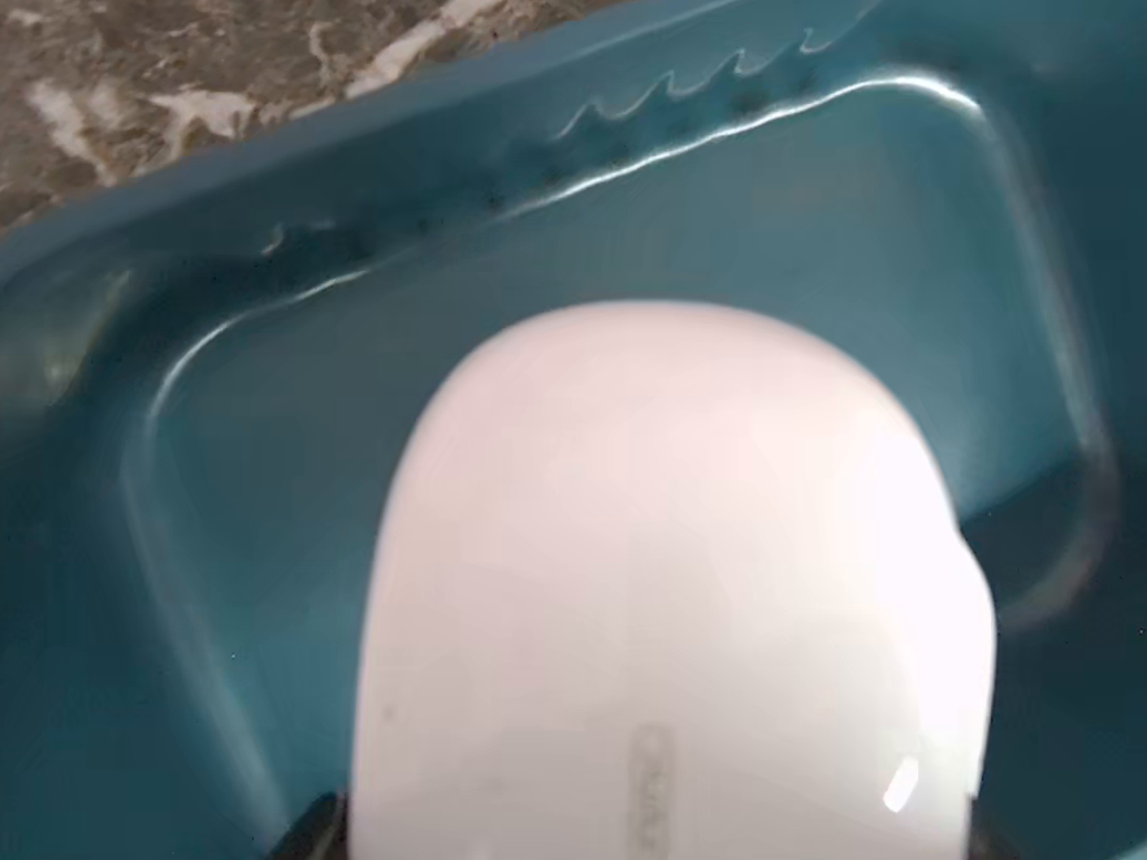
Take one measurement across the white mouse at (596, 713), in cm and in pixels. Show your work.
Physical size: about 5.6 cm
Opposite edges: (358, 713), (987, 713)
Apparent size = 987 - 358 = 629 px
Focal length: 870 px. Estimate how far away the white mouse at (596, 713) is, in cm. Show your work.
Depth = focal length * physical size / apparent size = 870 * 5.6 / 629 = 7.7 cm
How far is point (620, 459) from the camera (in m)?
0.08
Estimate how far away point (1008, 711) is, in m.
0.20
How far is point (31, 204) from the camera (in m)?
0.18
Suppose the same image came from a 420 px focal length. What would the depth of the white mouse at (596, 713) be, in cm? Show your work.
Depth = focal length * physical size / apparent size = 420 * 5.6 / 629 = 3.7 cm
